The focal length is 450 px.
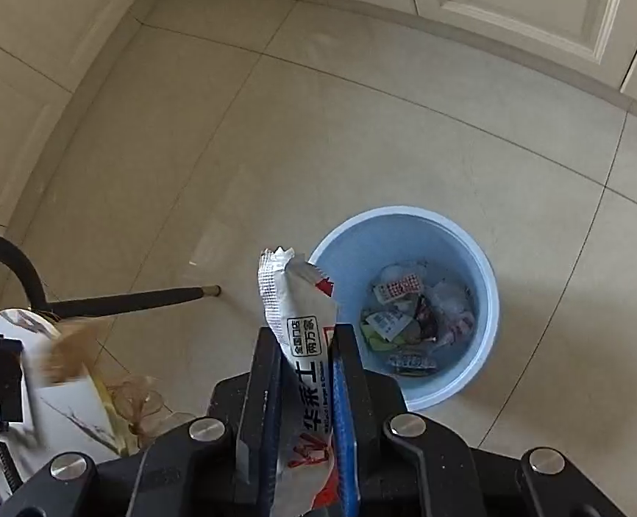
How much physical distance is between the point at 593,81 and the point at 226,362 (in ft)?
2.92

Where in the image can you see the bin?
(480, 284)

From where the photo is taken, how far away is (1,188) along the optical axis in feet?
3.31

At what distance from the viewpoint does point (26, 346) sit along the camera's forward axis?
44.1 centimetres

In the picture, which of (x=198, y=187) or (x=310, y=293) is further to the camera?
(x=198, y=187)

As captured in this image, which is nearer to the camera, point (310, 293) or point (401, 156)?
point (310, 293)

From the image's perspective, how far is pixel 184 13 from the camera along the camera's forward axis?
1069mm

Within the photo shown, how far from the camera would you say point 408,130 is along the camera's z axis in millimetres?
827

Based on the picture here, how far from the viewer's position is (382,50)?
866 mm

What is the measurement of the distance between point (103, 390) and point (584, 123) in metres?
0.87

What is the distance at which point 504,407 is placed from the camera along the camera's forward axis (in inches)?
27.67

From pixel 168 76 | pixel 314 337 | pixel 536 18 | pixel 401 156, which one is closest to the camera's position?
pixel 314 337

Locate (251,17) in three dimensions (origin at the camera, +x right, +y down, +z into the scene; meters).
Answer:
(-0.161, -0.590, 0.992)

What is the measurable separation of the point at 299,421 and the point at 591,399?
755mm

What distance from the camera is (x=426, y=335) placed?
71.9 cm

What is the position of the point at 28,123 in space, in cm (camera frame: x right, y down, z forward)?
(-77.4, -34.8, 99.0)

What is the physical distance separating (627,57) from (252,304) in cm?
80.8

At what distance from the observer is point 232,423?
88mm
